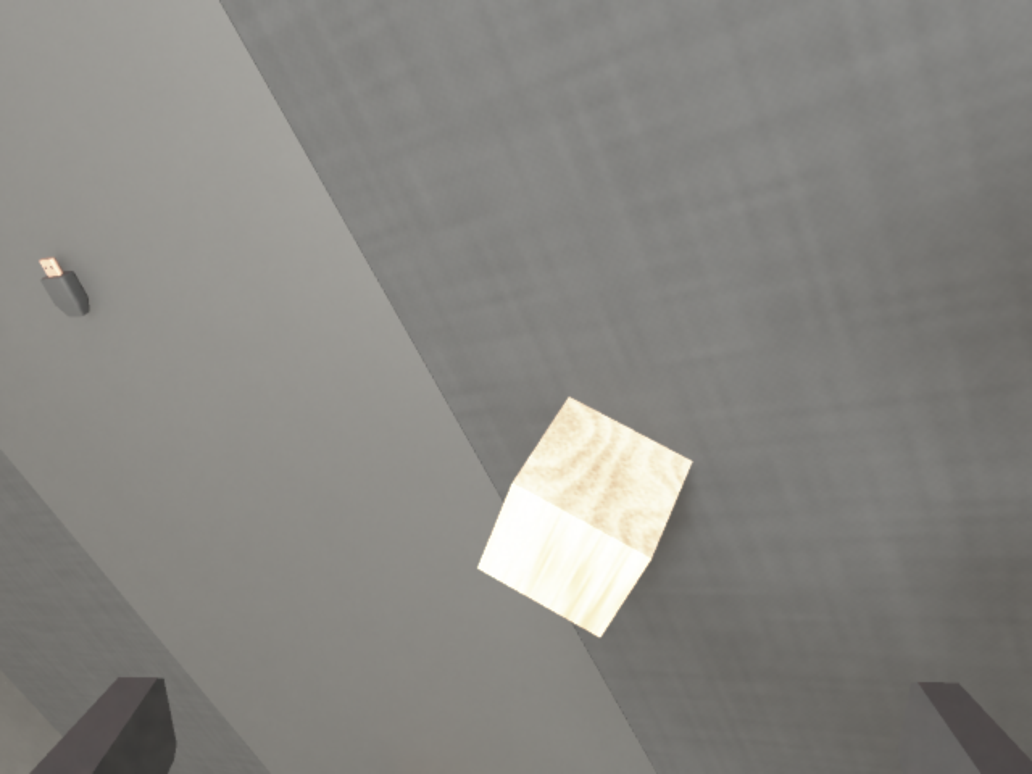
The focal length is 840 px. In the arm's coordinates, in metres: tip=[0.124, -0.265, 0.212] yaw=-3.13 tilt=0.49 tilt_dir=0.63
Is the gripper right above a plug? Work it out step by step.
Plug: pixel (65, 289)
Where the gripper would land: (756, 247)
Offset right in the picture: about -0.249 m
Offset up in the picture: about -0.064 m
Picture right, in the arm's axes = (cos(yaw), sin(yaw)) = (cos(-3.13), sin(-3.13)) = (-1.000, -0.012)
Picture up, in the arm's axes = (-sin(yaw), cos(yaw)) = (0.012, -1.000)
Move = offset right * picture right + offset up * picture up = -0.249 * (-1.000, -0.012) + (-0.064) * (0.012, -1.000) = (0.248, 0.067) m
Goal = tip + move = (0.124, -0.265) + (0.248, 0.067) = (0.372, -0.198) m
Length of the move = sqrt(0.248^2 + 0.067^2) = 0.257 m
Lined up (within 0.02 m)? 0.257 >= 0.02, so no
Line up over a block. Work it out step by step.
Block: pixel (584, 516)
Where the gripper would land: (756, 247)
Offset right in the picture: about -0.027 m
Offset up in the picture: about -0.066 m
Picture right, in the arm's axes = (cos(yaw), sin(yaw)) = (cos(-3.13), sin(-3.13)) = (-1.000, -0.012)
Picture up, in the arm's axes = (-sin(yaw), cos(yaw)) = (0.012, -1.000)
Move = offset right * picture right + offset up * picture up = -0.027 * (-1.000, -0.012) + (-0.066) * (0.012, -1.000) = (0.026, 0.066) m
Goal = tip + move = (0.124, -0.265) + (0.026, 0.066) = (0.150, -0.199) m
Length of the move = sqrt(0.026^2 + 0.066^2) = 0.071 m
Lined up before moving (within 0.02 m)? 0.071 >= 0.02, so no
